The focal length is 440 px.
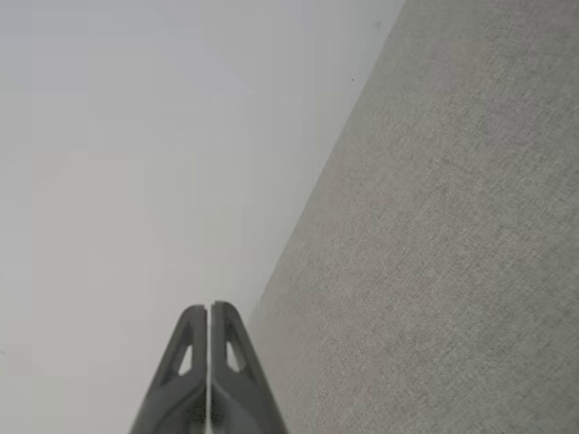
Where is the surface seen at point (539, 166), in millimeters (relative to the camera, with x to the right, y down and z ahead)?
(103, -21, 207)

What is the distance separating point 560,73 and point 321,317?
0.646 feet

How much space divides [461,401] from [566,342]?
0.05 meters

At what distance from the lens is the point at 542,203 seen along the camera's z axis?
0.20 meters

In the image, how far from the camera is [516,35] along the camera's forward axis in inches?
9.66

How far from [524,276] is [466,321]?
3.2 centimetres

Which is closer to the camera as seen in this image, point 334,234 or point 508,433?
point 508,433

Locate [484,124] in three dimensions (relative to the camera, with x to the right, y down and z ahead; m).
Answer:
(0.096, -0.046, 0.244)

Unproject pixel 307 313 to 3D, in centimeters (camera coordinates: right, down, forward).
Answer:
(1.3, 7.6, 34.5)

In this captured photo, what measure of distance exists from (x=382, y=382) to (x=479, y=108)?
15.2 cm

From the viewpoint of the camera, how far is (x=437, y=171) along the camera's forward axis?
0.26 metres

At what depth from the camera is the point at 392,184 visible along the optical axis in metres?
0.30

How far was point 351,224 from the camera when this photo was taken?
332 millimetres

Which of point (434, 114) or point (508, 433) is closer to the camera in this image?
point (508, 433)

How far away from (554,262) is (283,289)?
250mm

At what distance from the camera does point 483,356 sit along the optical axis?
0.657 ft

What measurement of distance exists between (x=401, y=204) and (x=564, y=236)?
0.337 feet

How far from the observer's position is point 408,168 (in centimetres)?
28.8

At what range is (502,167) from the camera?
224mm

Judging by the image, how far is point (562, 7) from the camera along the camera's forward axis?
22.5cm
